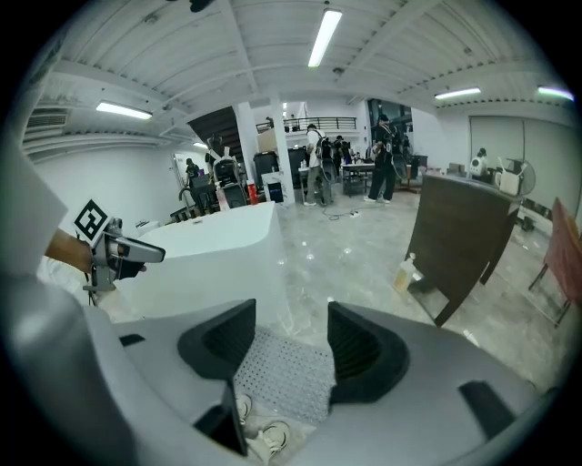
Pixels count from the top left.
### How long would a straight line from the point at (179, 244) to the point at (265, 157) be in mm? Digits only.
3043

### what is distance between the point at (364, 177) and the point at (320, 271)
Measure in mm. Digits only.
3230

### Need depth of the point at (265, 157) from the camera. Measure in mm. Digits only.
2988

### What's the z-distance of the point at (364, 177) from the camera in mm? Digits only.
3241

### Based on this photo, what's the distance between the point at (310, 319) and the point at (239, 278) in mm? Digits only.
500

### What's the camera depth reading for the point at (342, 186) in mm? Digits only.
3519

### What's the distance from my viewpoint to the point at (239, 278) in mm? Digits only.
580

